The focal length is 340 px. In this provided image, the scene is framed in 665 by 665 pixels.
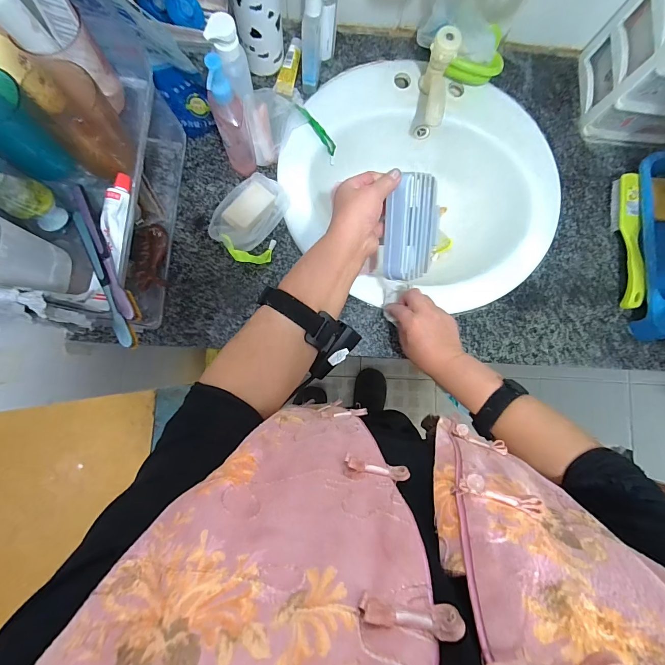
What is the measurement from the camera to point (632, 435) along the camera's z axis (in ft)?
2.522

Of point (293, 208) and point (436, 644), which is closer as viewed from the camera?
point (436, 644)

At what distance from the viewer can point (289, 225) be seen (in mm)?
564

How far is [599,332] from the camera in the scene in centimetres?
60.0

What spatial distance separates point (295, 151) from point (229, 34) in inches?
6.80

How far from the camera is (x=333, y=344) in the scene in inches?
15.00

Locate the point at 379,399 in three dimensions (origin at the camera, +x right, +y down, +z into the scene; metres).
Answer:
(0.178, 0.257, 1.301)

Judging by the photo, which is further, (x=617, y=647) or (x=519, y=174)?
(x=519, y=174)

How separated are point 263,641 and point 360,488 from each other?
0.288ft

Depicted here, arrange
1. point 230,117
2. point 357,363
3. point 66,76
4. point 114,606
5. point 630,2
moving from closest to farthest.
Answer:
1. point 114,606
2. point 66,76
3. point 230,117
4. point 630,2
5. point 357,363

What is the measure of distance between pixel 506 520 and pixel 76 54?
57.2cm

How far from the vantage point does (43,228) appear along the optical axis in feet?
1.282

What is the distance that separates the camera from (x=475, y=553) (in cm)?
17.0

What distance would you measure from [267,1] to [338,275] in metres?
0.437

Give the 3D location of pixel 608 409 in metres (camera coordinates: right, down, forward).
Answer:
(0.662, 0.185, 0.819)

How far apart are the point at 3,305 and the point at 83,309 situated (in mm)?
66

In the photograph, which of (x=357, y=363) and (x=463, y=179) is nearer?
(x=463, y=179)

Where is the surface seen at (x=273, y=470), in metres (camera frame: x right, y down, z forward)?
(-0.037, 0.085, 0.211)

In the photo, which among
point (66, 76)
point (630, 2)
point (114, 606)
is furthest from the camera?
point (630, 2)

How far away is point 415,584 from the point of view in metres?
0.154

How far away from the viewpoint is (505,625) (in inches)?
5.52

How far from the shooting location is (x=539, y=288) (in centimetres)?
59.9

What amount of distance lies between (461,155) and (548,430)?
522 millimetres
